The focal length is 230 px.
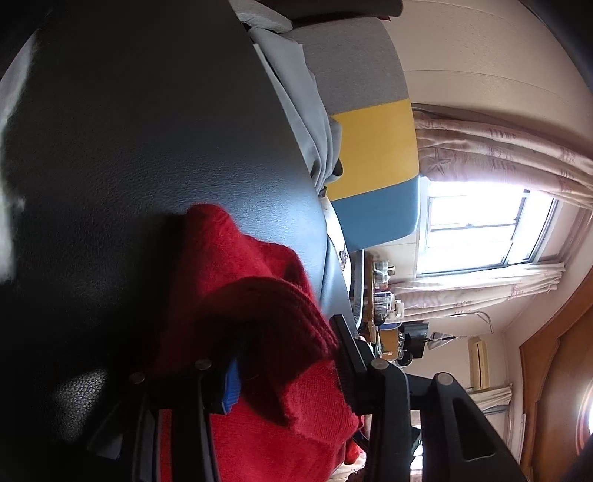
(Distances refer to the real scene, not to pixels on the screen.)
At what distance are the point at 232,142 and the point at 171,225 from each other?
4.24 inches

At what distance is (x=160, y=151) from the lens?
0.12 m

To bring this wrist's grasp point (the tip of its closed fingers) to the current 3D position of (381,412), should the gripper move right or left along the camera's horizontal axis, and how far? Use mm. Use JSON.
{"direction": "right", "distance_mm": 27}

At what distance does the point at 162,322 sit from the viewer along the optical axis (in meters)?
0.11

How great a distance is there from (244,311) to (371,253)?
168.0 centimetres

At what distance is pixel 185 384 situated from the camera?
65mm

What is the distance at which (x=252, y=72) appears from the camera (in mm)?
222

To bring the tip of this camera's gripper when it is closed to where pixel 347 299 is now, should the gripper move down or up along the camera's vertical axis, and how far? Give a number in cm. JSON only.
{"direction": "down", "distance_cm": 8.8}

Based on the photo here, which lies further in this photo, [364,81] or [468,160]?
[468,160]

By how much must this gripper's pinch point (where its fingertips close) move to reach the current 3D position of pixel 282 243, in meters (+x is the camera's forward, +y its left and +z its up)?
(0.139, 0.011, 0.050)

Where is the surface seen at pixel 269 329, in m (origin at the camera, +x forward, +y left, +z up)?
(0.103, 0.011, -0.034)

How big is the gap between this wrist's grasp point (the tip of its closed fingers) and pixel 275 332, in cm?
2.9

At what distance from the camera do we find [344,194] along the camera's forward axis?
974 mm

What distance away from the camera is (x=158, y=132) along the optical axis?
111mm

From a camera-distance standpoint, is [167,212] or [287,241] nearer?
[167,212]

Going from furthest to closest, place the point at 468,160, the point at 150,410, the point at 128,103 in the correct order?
the point at 468,160 > the point at 128,103 > the point at 150,410

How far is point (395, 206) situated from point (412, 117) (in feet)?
1.48

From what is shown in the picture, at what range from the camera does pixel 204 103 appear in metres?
0.15

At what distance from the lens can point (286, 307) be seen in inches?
3.90

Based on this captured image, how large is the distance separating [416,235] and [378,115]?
3.401 ft

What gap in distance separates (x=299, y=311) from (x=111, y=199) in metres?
0.11

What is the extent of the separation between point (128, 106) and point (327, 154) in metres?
0.69

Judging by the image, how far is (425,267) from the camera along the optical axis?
1.75 metres

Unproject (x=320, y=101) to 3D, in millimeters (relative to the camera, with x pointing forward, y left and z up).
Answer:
(574, -87, 474)

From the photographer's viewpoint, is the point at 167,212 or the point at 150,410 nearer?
the point at 150,410

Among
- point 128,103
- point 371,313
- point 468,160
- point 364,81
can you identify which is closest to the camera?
point 128,103

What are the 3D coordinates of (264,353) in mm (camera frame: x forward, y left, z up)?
(106, 14, -48)
